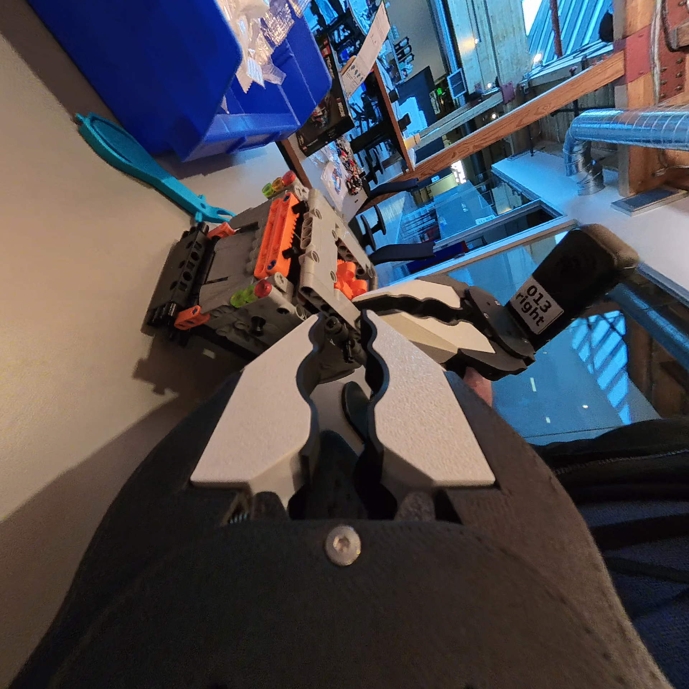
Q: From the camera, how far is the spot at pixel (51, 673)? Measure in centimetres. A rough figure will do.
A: 4cm.
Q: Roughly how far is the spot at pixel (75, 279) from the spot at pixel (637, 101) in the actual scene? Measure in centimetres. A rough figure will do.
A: 445cm.
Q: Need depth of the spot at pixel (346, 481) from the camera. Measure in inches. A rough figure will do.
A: 11in.
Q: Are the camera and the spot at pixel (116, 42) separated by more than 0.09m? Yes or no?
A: Yes.
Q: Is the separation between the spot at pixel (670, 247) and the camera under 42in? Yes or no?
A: No.
